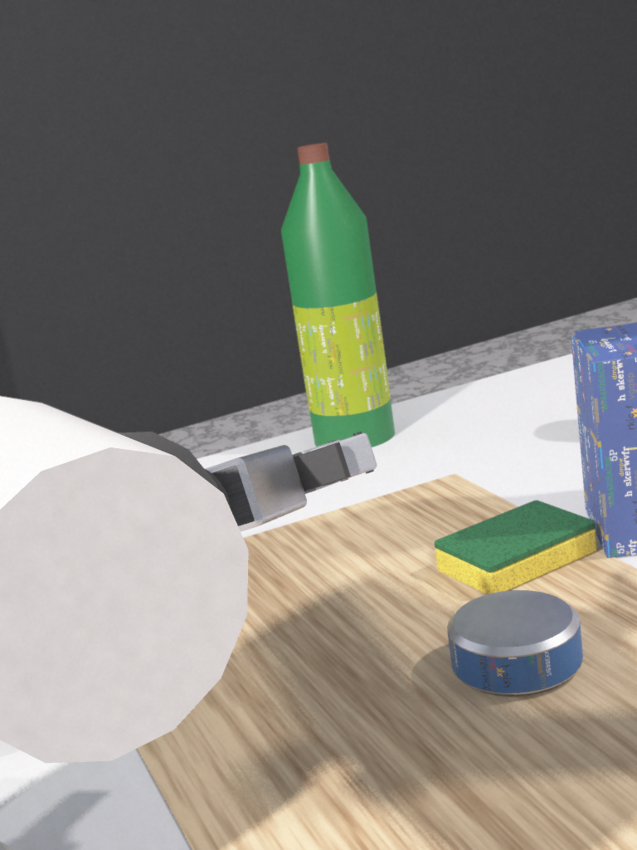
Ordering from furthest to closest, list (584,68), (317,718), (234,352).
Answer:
(584,68) > (234,352) > (317,718)

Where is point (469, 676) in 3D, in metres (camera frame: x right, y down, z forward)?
(0.095, 0.159, 0.739)

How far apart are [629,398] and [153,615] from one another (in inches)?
21.33

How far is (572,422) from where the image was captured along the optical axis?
1204 mm

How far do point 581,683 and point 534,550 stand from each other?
0.154m

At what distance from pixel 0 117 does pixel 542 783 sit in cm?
299.1

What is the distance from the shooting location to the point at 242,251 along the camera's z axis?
12.035 feet

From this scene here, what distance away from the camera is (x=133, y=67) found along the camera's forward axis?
3394 mm

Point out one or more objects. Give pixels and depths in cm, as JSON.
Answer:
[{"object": "can", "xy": [515, 642], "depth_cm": 72.3}, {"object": "sponge", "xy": [515, 547], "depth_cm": 87.5}]

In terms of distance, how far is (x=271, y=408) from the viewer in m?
3.753

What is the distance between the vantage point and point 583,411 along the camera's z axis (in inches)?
36.27

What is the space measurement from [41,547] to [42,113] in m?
3.150

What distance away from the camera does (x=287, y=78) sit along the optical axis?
361.7 centimetres

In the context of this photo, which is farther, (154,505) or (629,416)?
(629,416)

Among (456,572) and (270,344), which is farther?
(270,344)

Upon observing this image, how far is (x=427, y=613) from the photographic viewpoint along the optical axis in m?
0.853

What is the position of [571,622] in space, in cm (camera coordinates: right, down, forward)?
(16.0, 12.5, 73.9)

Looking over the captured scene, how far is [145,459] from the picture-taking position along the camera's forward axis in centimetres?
38.8
